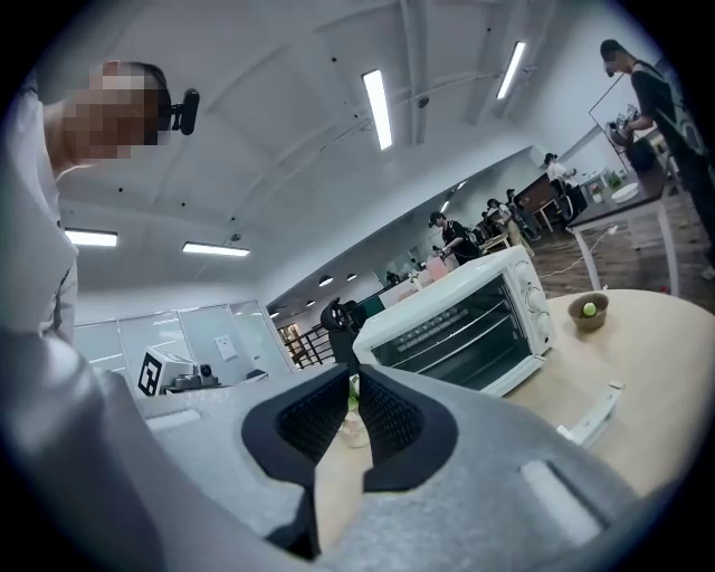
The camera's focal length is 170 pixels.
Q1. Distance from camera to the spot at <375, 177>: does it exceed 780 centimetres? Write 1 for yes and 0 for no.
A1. 0

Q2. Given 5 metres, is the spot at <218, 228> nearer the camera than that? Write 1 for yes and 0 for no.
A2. 1

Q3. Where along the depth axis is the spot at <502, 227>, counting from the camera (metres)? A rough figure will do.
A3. It's about 2.85 metres away.

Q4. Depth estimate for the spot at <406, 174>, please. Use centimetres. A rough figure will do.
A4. It's 315 centimetres away.

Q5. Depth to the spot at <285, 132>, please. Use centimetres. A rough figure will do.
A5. About 200 centimetres.

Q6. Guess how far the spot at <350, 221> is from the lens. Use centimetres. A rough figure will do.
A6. 352 centimetres or so.

